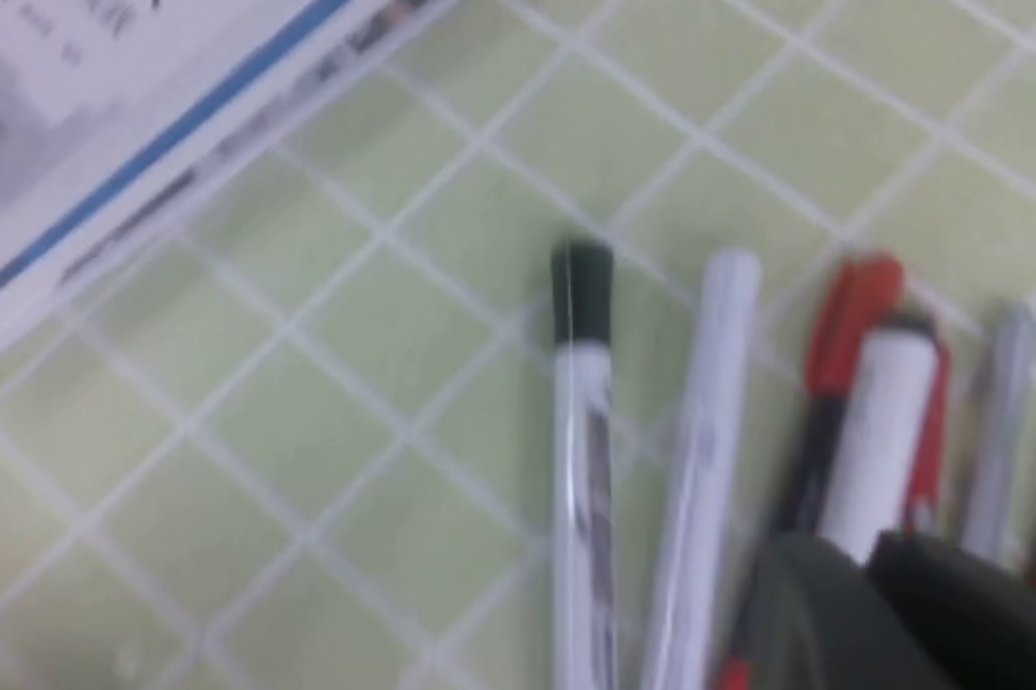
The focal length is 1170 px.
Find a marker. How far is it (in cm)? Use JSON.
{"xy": [584, 615], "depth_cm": 28.8}
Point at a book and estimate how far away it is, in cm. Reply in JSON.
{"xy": [24, 90], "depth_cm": 32.2}
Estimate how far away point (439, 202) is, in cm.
33.5
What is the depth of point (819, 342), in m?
0.30
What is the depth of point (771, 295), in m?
0.31
